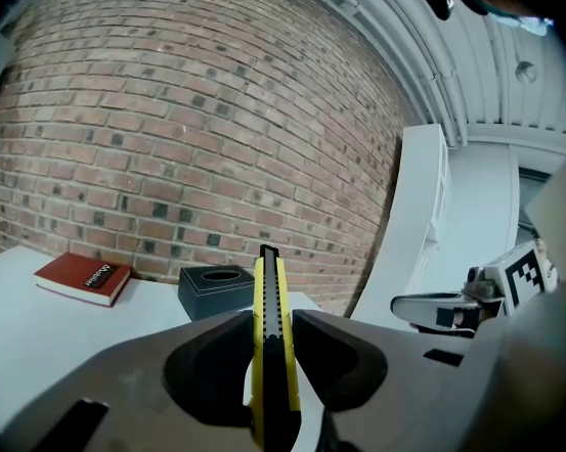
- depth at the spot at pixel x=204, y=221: 44 centimetres
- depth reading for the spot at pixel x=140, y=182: 32 centimetres
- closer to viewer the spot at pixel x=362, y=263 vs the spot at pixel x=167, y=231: the spot at pixel x=167, y=231
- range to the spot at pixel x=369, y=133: 75 centimetres
